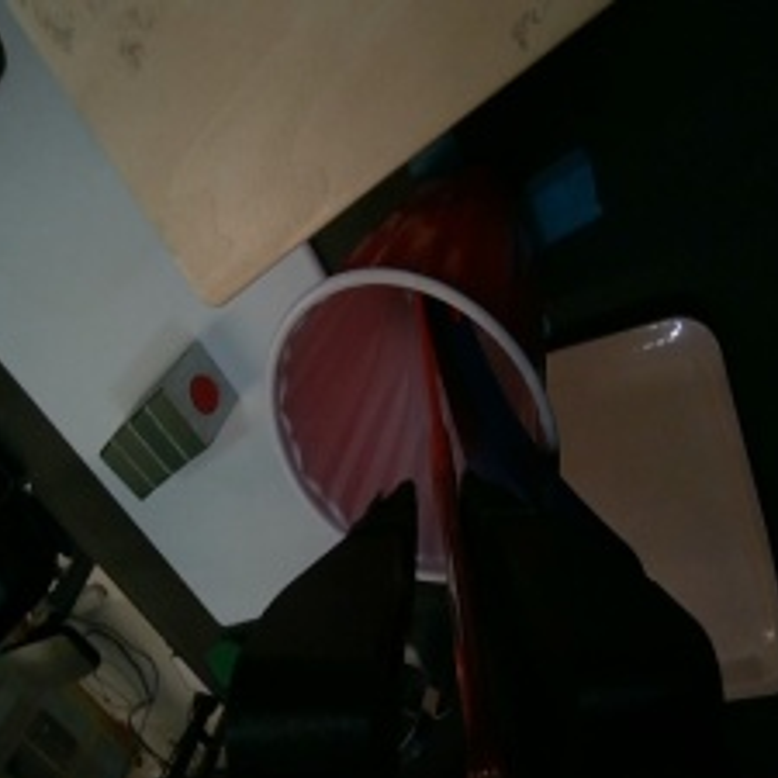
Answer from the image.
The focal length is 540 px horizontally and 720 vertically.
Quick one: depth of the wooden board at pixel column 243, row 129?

13.6 cm

